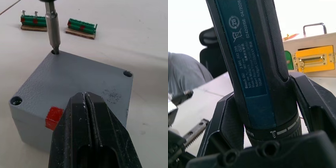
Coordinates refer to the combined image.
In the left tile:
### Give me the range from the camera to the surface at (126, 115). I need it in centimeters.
10.8 cm

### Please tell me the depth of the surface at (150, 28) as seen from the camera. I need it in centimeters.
31.5 cm

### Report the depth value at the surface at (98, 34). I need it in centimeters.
27.6 cm

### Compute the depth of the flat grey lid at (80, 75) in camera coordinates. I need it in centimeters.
13.2 cm

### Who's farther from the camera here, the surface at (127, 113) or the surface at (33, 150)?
The surface at (33, 150)

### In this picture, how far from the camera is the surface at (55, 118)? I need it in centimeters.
10.2 cm

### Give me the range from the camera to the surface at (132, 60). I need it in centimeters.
24.1 cm

